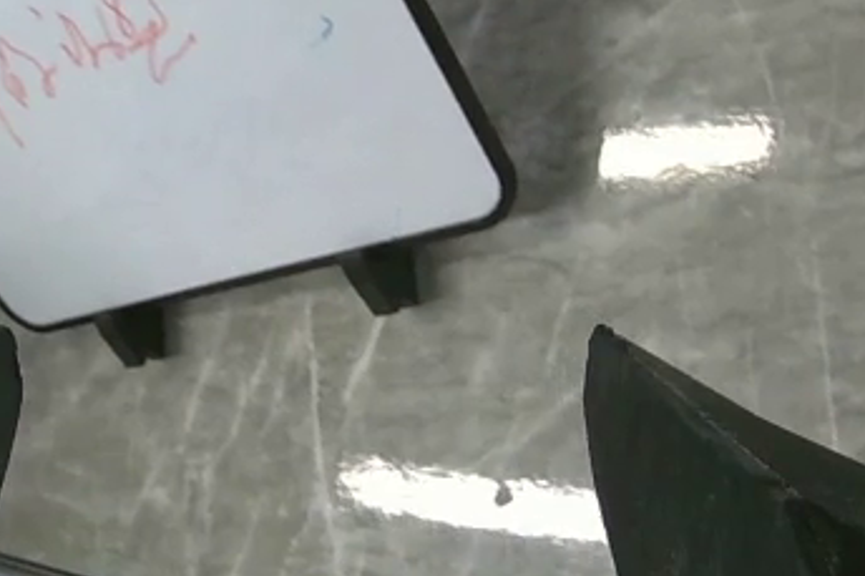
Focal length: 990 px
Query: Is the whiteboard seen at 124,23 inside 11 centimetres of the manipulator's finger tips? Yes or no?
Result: no
